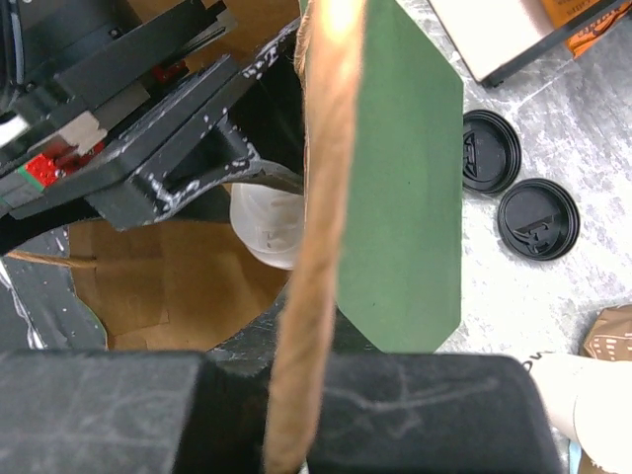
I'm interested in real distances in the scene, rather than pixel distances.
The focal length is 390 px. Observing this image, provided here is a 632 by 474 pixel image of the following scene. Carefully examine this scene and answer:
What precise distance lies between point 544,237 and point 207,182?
1.427 feet

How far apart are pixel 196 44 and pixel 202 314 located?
0.170 metres

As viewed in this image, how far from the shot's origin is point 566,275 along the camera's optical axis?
438 mm

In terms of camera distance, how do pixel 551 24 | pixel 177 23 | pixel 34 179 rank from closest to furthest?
pixel 34 179 → pixel 177 23 → pixel 551 24

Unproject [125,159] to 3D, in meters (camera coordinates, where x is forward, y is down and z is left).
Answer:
(0.076, -0.015, 0.039)

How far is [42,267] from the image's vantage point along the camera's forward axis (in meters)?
0.368

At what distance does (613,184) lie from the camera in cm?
45.4

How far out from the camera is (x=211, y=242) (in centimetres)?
26.3

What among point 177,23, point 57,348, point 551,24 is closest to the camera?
point 177,23

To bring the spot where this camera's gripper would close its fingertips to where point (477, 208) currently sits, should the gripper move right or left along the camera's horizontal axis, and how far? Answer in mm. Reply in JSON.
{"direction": "right", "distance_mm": 176}

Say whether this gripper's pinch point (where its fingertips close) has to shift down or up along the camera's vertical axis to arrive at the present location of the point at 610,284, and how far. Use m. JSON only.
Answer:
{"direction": "down", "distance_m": 0.039}

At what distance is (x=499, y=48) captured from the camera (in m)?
0.418

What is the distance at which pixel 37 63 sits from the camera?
9.9cm

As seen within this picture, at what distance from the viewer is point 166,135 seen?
8.4 cm

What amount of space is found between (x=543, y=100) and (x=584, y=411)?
1.097 ft

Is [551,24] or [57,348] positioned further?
[551,24]

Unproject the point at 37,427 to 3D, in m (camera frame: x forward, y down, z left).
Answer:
(0.030, 0.015, 0.022)

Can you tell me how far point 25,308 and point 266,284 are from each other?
247mm

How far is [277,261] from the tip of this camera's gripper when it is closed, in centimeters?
5.8

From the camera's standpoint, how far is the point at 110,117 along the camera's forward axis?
3.88 inches

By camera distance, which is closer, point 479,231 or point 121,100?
point 121,100

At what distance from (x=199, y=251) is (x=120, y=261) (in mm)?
54

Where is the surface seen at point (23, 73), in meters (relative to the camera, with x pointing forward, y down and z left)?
(0.097, -0.041, 0.076)

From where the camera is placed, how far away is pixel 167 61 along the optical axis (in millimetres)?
127

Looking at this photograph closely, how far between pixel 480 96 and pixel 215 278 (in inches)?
14.21

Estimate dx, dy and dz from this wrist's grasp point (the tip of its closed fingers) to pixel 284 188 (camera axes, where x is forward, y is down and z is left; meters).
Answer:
(0.008, -0.037, 0.010)

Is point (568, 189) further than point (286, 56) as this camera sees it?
Yes
